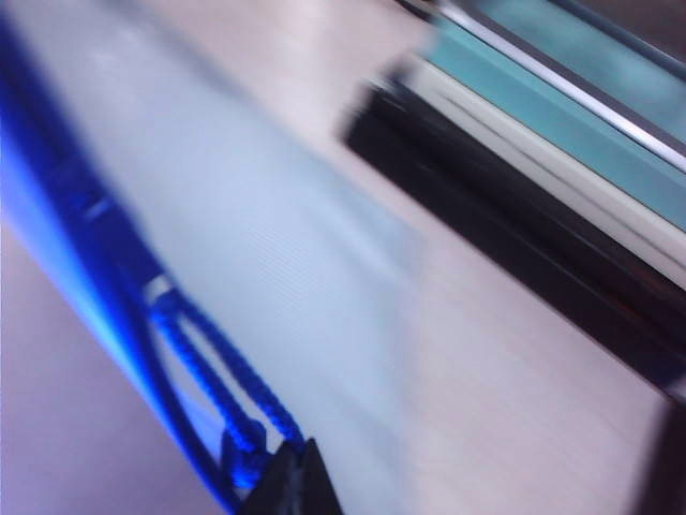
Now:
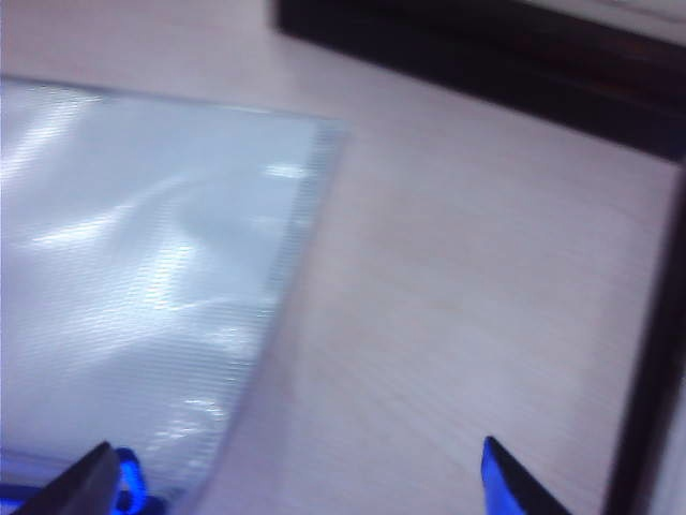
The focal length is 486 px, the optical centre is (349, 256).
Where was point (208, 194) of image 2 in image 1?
[227, 284]
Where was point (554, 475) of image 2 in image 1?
out of view
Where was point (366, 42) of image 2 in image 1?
[406, 186]
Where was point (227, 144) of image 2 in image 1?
[258, 239]
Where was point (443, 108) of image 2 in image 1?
[461, 273]
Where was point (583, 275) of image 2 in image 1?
[555, 481]
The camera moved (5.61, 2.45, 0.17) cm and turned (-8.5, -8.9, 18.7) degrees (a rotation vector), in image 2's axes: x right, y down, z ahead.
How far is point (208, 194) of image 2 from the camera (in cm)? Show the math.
Same point in image 1: (227, 284)
Lens distortion: small
With the camera's turn undone = (227, 284) rotated by (8.5, 8.9, -18.7) degrees = (307, 238)
Disparity in x = 307 - 208 = 99 px
Pixels from centre = 307 - 349 = -42 px
Depth = (focal length · move right - pixels from centre · move ahead) / disparity = (486 · 5.61 - (-42) · 0.17) / 99 = (2726.46 - (-7.14)) / 99 = 2733.6 / 99 = 27.6 cm
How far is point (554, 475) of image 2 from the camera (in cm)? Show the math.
Same point in image 1: out of view, so can't triangulate
Estimated depth ≈ 20.2 cm
